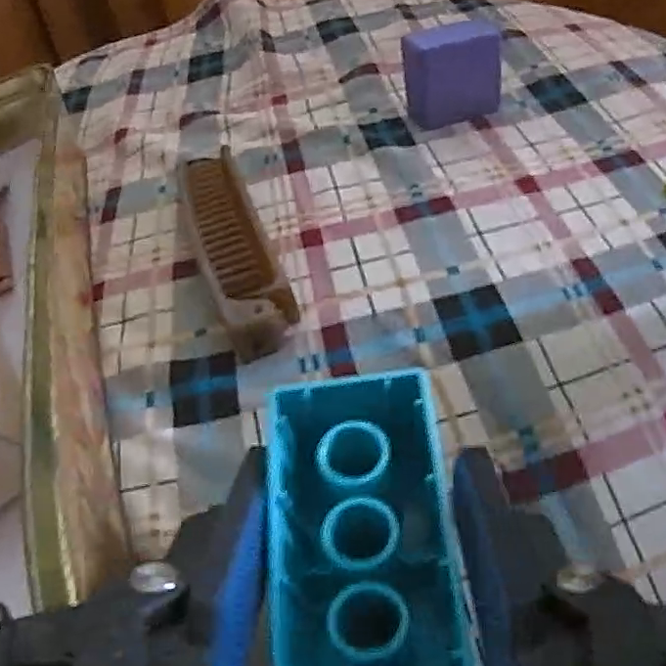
1. Which direction word would guide someone correctly about where the purple block at column 452, row 62 is relative to the brown plastic comb, right or left?
right
2. If objects in the photo were listed from top to bottom, which of the brown plastic comb or the purple block at column 452, row 62 would come later?
the brown plastic comb
3. Looking from the camera, should the label 'the purple block at column 452, row 62 is on the right of the brown plastic comb' be rejected?
no
